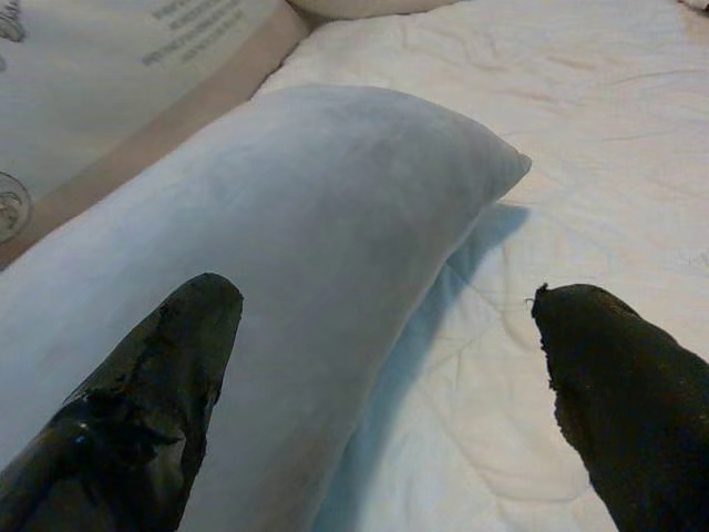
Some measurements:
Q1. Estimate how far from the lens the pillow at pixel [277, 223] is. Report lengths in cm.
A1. 21.0

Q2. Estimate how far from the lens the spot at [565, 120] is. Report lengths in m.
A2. 0.522

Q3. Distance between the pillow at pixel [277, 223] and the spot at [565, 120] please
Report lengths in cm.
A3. 44.7

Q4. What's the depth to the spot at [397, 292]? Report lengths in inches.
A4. 9.2

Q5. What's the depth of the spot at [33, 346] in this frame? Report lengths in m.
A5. 0.177

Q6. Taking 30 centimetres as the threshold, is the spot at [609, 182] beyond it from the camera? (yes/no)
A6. yes

